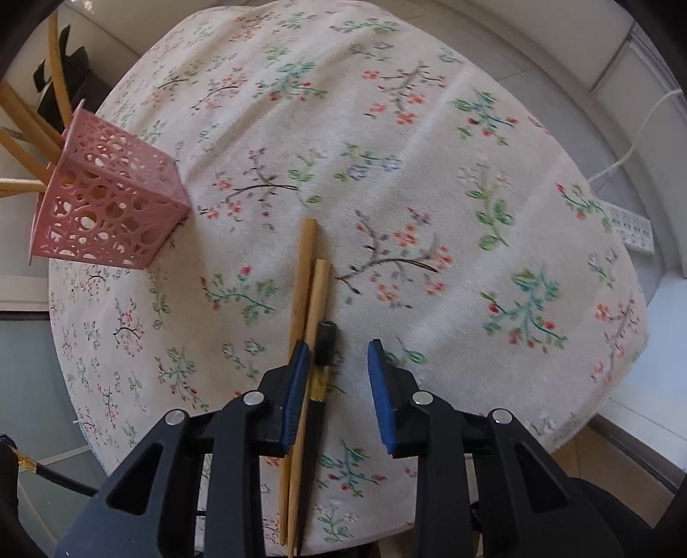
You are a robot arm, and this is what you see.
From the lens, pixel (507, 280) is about 0.109 meters away.
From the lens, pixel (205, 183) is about 0.151 meters away.
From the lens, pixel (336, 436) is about 0.124 meters away.
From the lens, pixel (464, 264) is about 0.115 meters away.
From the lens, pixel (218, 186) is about 0.148 meters away.
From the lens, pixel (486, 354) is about 0.110 meters away.
